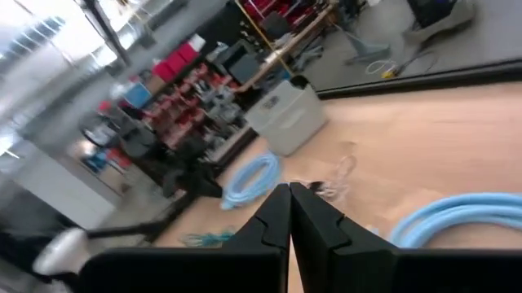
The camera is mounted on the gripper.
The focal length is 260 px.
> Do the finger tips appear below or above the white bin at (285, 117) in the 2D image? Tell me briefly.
The finger tips appear below the white bin at (285, 117) in the 2D image.
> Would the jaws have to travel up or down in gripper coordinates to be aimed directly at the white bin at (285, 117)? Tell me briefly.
Move down.
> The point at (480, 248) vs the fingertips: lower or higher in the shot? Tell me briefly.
In the shot, the point at (480, 248) appears lower than the fingertips.
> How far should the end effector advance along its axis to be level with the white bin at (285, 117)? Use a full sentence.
Projected onto the approach axis, the distance from the fingertips to the white bin at (285, 117) comes to 38.3 cm.
